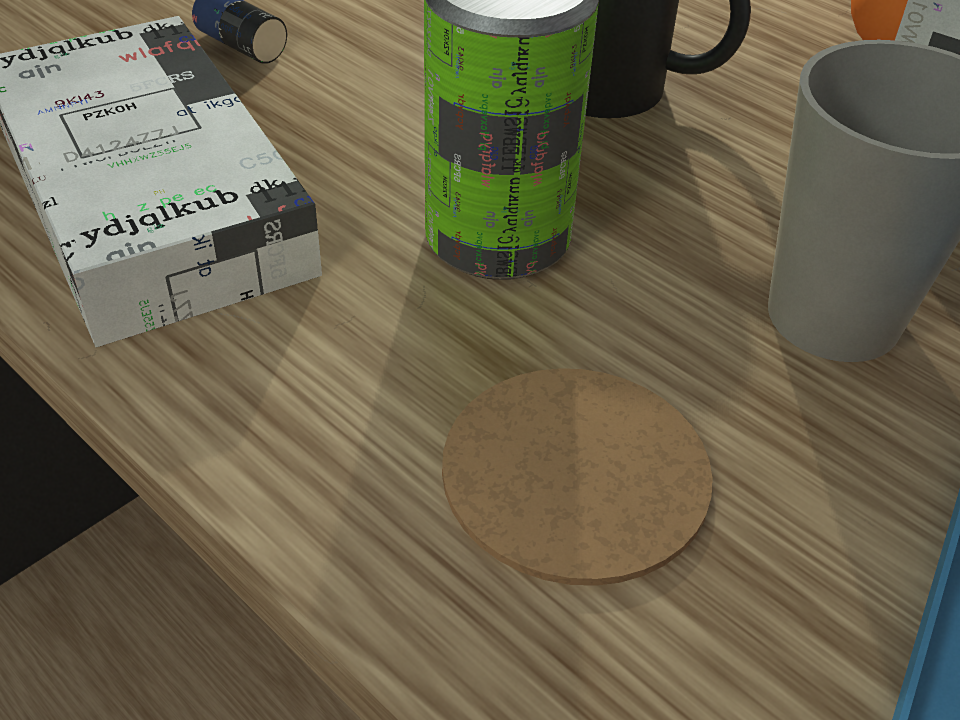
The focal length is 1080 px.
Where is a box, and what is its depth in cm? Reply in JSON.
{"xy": [152, 178], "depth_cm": 44.6}
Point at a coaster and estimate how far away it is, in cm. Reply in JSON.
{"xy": [576, 476], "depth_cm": 38.7}
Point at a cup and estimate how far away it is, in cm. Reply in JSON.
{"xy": [867, 196], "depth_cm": 37.5}
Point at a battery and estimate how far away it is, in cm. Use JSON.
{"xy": [242, 27], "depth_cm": 57.6}
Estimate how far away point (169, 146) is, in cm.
46.3
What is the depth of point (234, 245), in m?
0.432
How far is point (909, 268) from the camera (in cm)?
39.7
